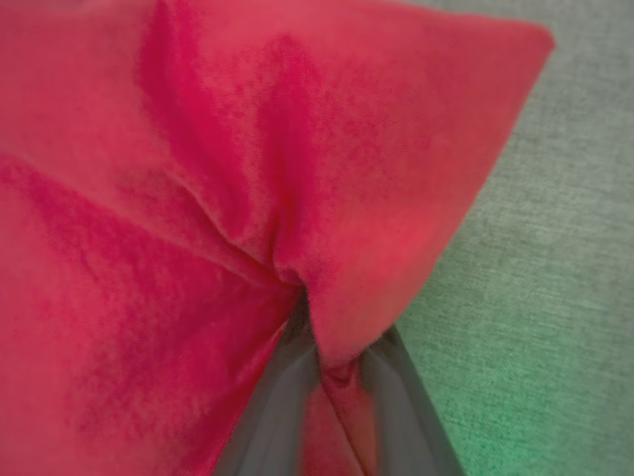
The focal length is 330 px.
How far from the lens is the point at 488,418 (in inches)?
3.33

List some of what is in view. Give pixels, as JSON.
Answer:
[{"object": "red fabric", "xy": [191, 198]}]

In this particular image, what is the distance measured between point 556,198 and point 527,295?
0.03 metres

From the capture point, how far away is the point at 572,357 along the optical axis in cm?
8.1

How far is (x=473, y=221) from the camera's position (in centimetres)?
8.8

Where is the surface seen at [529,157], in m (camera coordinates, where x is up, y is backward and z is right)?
(0.022, -0.086, 0.058)

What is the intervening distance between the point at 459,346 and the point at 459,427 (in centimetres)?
2.4

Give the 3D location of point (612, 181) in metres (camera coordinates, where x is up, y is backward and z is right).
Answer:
(0.015, -0.082, 0.079)

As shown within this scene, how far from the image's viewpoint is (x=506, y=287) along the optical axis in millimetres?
85

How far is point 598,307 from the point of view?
81 mm

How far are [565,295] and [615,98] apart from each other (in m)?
0.06

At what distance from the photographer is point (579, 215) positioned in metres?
0.08

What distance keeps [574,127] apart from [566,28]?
2.8 centimetres

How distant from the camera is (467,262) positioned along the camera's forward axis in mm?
87

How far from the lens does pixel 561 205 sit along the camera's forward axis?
8.4 centimetres
